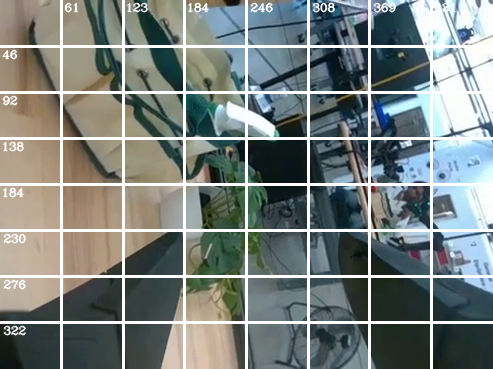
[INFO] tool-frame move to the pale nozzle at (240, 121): left: 0.3 centimeters, up: 0.5 centimeters, forward: 20.5 centimeters
